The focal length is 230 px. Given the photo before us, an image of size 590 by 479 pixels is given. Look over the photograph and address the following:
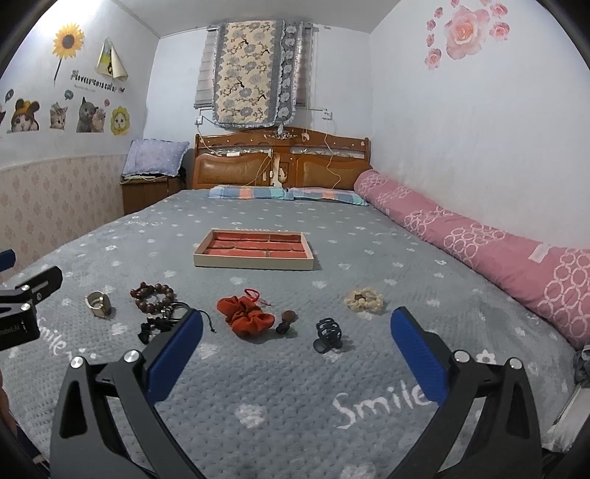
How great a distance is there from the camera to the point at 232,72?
5.846ft

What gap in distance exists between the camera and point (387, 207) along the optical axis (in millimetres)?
1385

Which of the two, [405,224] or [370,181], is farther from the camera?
[370,181]

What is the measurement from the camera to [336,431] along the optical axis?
0.193m

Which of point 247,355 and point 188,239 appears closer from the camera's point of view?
point 247,355

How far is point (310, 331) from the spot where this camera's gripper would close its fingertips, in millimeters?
286

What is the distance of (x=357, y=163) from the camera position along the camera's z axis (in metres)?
2.145

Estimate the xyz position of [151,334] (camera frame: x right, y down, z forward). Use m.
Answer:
(-0.255, 0.163, 0.317)

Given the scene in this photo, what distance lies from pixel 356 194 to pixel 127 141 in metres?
2.357

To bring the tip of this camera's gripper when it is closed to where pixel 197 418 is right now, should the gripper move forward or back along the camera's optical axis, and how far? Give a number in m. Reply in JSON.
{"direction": "forward", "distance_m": 0.061}

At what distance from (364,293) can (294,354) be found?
0.726 feet

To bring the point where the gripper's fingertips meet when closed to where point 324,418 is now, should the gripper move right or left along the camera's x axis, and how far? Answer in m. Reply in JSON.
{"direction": "right", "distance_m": 0.033}

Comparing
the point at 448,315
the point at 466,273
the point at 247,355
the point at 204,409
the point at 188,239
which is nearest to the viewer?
the point at 204,409

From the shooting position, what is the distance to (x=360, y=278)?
0.583 meters

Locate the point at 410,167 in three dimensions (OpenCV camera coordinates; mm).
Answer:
(848, -552, 1463)

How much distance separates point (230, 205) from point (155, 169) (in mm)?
1030

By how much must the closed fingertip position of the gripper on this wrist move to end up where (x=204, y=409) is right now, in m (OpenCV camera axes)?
(-0.112, 0.168, 0.076)

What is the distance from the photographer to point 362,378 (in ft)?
0.893

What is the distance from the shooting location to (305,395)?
0.247 metres

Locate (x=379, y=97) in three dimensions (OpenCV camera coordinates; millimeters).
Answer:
(845, -1473, 1859)

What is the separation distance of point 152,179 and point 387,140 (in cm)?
219.5

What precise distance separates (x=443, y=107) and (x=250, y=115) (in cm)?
171.1

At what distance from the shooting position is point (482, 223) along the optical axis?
2.694ft

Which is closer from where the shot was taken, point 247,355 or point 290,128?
point 247,355

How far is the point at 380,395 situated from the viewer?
241 millimetres

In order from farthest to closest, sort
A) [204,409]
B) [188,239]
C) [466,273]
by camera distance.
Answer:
1. [188,239]
2. [466,273]
3. [204,409]

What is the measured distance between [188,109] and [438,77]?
7.688 feet
